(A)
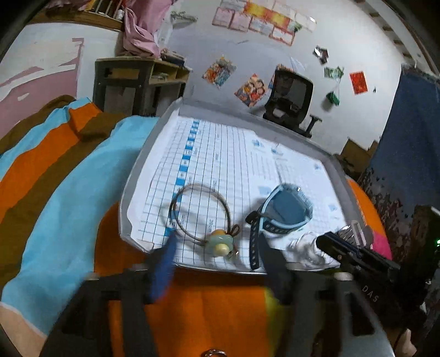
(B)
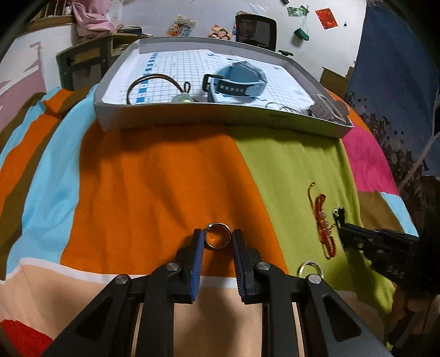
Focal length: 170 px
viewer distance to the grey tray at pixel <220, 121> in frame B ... 159 mm.
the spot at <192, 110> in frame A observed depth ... 267 mm.
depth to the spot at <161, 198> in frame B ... 132 mm.
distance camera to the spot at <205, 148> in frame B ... 155 mm.
